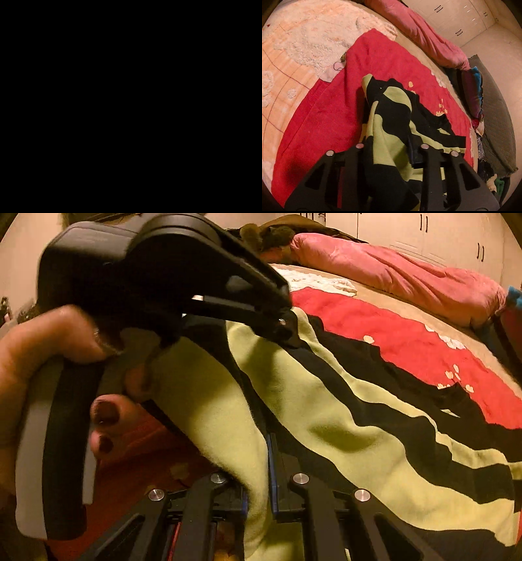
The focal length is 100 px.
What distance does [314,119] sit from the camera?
0.328 ft

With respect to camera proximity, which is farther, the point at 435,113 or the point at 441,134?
the point at 435,113

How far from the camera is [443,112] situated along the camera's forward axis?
0.337 metres

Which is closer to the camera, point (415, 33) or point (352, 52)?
point (352, 52)

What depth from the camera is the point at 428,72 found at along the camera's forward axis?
1.249ft

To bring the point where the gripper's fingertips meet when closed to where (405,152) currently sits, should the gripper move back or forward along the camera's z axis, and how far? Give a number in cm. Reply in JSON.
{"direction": "back", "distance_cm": 2.9}

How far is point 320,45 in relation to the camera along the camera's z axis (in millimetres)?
148

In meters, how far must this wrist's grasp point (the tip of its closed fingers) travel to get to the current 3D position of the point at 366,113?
0.048

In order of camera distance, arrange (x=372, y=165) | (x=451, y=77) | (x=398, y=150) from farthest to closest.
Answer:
(x=451, y=77) → (x=398, y=150) → (x=372, y=165)

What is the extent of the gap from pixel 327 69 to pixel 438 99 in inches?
13.84

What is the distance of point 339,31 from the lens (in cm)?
19.6

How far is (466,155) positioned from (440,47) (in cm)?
68.6

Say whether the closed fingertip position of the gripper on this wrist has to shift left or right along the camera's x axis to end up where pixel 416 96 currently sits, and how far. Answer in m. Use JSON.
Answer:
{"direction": "right", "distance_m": 0.059}

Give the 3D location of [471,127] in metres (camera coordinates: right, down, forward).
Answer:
(0.744, 0.228, 0.689)

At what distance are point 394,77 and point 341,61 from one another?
12.2cm

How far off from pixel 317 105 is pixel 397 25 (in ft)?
2.022

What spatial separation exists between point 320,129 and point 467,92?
861 millimetres

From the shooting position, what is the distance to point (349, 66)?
0.150 m

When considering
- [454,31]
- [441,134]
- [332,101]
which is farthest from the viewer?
[454,31]

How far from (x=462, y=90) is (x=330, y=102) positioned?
839mm

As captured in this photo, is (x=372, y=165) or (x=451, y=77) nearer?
(x=372, y=165)

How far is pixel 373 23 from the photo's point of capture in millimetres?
334

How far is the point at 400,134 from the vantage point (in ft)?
0.357

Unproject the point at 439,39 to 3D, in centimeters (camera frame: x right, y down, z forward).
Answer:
(34.0, -45.7, 55.0)

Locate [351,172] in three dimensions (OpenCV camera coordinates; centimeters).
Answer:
(-2.7, 4.6, 5.0)

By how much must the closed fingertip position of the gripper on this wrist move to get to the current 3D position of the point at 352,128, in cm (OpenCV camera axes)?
(-5.6, 0.0, 0.1)

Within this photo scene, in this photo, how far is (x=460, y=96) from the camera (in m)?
0.691
